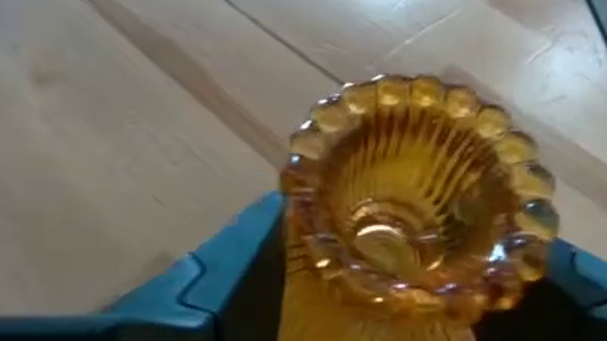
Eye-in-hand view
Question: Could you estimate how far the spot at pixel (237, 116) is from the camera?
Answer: about 7 in

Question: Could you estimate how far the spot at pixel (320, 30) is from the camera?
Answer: about 8 in

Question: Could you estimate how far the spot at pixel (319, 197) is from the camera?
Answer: about 3 in

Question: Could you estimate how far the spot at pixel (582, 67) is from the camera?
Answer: about 8 in

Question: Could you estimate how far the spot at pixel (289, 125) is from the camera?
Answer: about 7 in

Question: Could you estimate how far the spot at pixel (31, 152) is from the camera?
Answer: about 7 in

